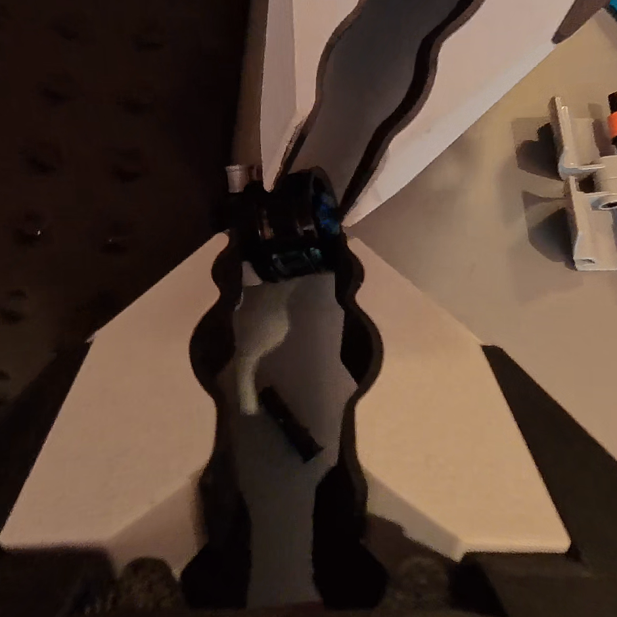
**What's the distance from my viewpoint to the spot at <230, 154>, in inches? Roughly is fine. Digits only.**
6

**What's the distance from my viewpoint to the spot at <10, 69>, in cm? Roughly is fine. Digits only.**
15

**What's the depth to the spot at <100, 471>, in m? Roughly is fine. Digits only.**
0.07

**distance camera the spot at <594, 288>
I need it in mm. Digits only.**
177

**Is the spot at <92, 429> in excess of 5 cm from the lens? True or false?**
True

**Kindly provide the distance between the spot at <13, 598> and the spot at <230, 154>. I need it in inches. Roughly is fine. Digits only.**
5

